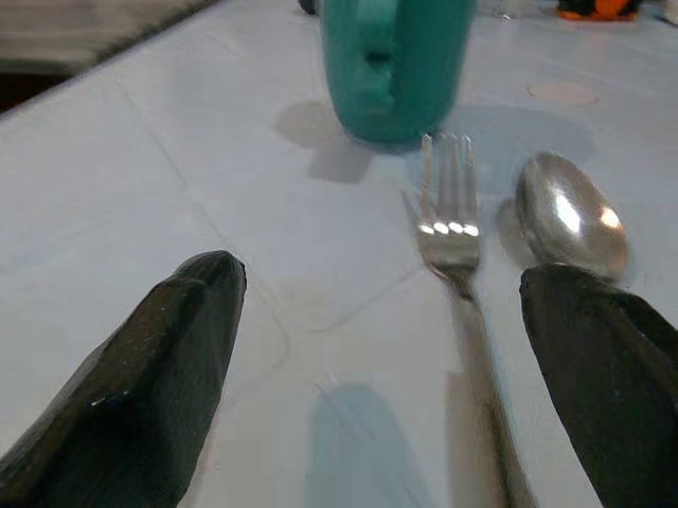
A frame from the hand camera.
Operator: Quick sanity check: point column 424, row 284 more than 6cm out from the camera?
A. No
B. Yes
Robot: B. Yes
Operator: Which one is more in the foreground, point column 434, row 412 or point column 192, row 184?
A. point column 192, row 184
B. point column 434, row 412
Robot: B. point column 434, row 412
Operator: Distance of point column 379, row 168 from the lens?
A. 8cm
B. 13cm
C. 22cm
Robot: C. 22cm
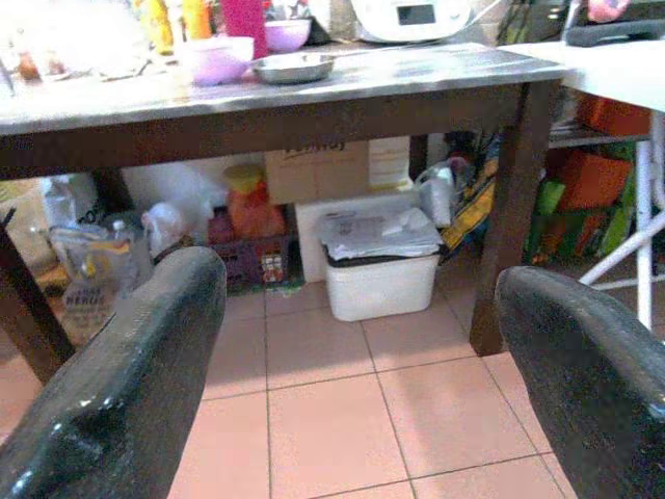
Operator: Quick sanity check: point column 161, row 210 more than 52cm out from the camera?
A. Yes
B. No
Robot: A. Yes
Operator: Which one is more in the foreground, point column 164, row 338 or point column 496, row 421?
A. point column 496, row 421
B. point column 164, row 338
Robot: B. point column 164, row 338
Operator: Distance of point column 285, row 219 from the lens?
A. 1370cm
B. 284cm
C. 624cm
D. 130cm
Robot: D. 130cm
